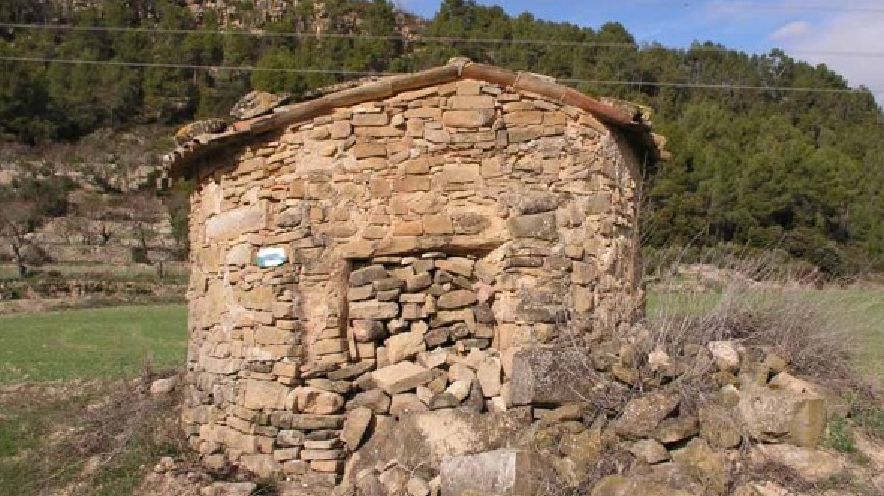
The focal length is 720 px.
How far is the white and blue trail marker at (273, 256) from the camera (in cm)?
601.6
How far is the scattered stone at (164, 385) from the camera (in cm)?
823.4
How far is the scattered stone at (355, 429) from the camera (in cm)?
584.4
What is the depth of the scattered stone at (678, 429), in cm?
482.0
